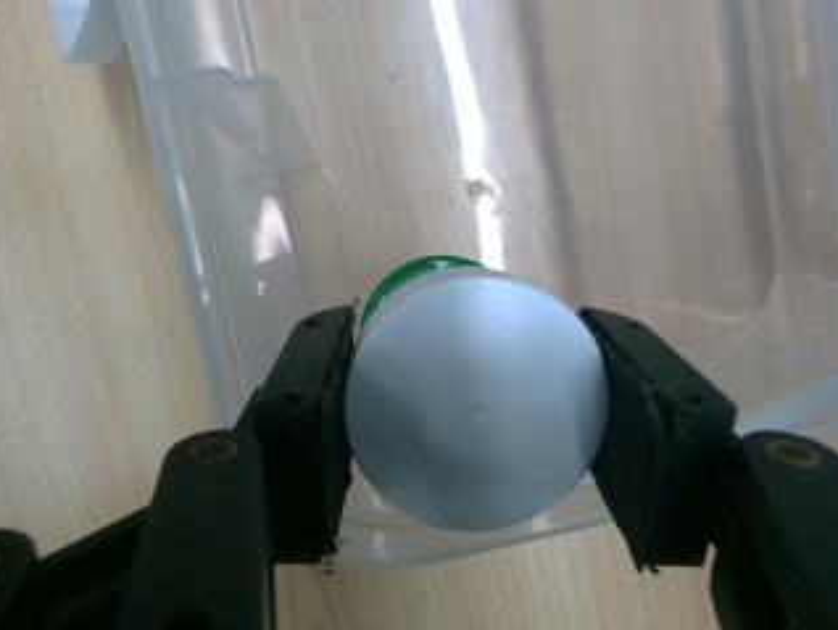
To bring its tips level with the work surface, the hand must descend 0.098 meters.
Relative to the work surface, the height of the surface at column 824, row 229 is 0.000 meters.
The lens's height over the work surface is 0.209 meters.
